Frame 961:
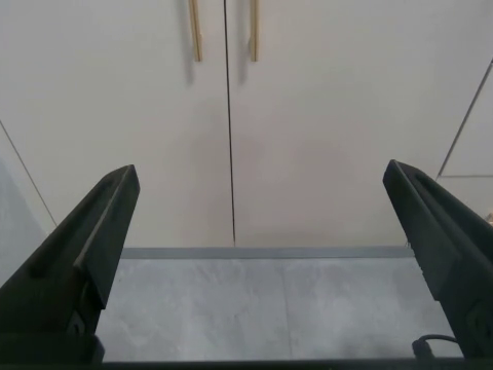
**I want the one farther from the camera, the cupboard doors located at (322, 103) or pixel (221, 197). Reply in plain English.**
Looks like pixel (221, 197).

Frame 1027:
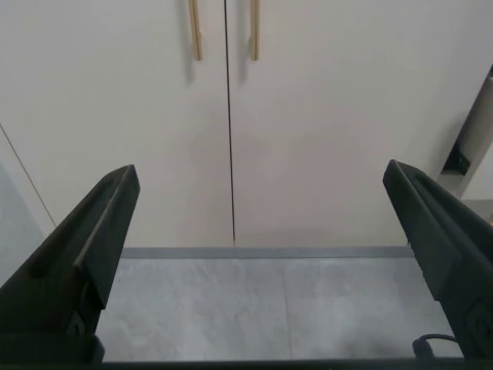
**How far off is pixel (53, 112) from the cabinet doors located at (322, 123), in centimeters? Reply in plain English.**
45.4 cm

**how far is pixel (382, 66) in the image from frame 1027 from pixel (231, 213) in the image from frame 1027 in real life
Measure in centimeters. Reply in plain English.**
My estimate is 39.6 cm.

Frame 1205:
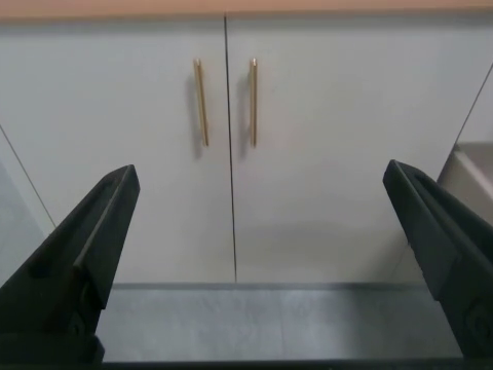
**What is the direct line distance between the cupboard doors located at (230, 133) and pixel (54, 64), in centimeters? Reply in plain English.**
Roughly 29.1 cm in a straight line.

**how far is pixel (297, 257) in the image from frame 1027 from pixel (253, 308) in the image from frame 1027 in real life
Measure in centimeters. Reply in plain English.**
Around 18.3 cm.

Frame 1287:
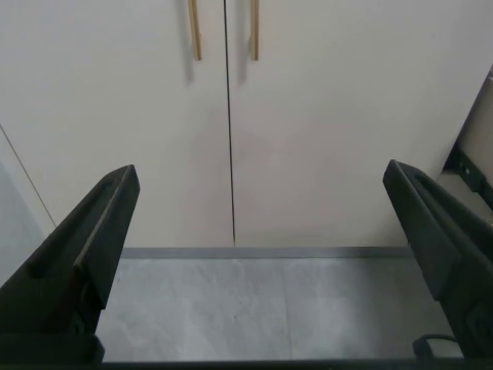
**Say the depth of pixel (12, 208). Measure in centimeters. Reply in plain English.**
Its depth is about 63.5 cm.

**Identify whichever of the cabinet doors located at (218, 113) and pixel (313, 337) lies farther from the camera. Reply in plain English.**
Pixel (313, 337) is deeper.

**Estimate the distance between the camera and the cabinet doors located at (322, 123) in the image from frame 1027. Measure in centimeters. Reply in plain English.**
The depth is 57.1 cm.

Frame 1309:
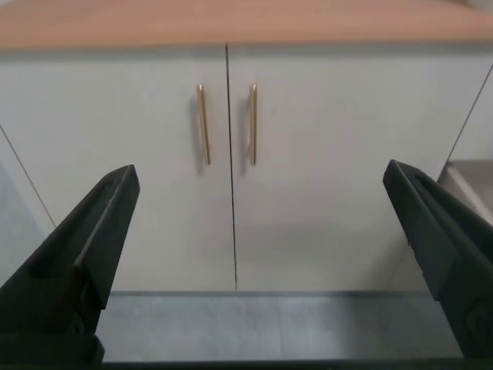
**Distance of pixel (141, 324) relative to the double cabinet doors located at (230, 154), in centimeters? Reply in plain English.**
Approximately 61.9 cm.

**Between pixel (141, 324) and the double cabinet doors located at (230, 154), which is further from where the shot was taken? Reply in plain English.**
Pixel (141, 324) is the farther one.

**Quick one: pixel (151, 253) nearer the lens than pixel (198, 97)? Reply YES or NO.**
NO

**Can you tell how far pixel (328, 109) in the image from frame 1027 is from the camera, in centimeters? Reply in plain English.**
It's 55.5 cm away.

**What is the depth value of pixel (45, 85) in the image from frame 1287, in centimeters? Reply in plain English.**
Its depth is about 52.1 cm.

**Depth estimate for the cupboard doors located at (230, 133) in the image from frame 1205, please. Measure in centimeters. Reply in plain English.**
The camera is 58.0 cm from the cupboard doors located at (230, 133) in the image from frame 1205.

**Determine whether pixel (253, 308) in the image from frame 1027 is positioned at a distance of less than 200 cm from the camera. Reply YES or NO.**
YES

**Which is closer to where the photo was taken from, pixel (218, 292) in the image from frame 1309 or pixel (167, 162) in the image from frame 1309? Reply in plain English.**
Pixel (167, 162) in the image from frame 1309 is closest.

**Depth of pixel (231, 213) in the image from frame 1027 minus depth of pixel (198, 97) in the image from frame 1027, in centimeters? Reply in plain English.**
Pixel (231, 213) in the image from frame 1027 is 17.4 cm farther back.

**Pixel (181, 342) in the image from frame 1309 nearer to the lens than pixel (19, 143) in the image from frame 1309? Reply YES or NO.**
NO

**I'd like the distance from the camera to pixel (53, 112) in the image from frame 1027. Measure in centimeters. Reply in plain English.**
It's roughly 55.1 cm from the lens.

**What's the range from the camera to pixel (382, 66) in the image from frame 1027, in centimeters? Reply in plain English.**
50.8 cm, roughly.

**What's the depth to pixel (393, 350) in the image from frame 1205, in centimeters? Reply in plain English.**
Depth: 85.5 cm.

